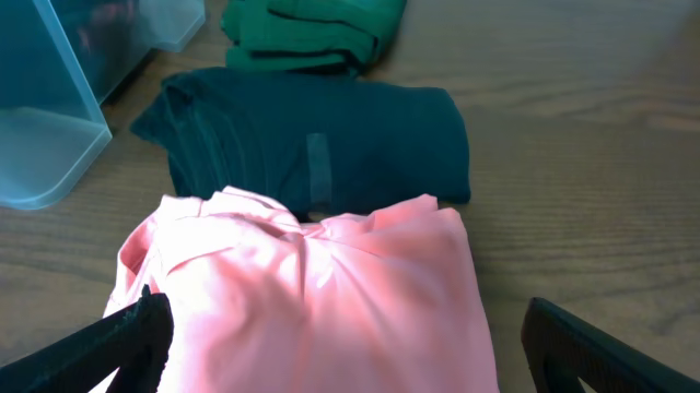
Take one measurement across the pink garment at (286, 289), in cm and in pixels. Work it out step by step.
True size ≈ 17.7 cm
Endpoints: (113, 289), (478, 289)
Apparent size = 478 − 113 = 365 px
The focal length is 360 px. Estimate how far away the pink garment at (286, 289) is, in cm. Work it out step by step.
Distance = focal length × true size ÷ apparent size = 360 × 17.7 ÷ 365 = 17.5 cm
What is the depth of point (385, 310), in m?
0.16
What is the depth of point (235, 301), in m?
0.15
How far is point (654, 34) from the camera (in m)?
0.40
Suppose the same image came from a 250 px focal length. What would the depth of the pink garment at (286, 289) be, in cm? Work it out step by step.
Distance = focal length × true size ÷ apparent size = 250 × 17.7 ÷ 365 = 12.1 cm
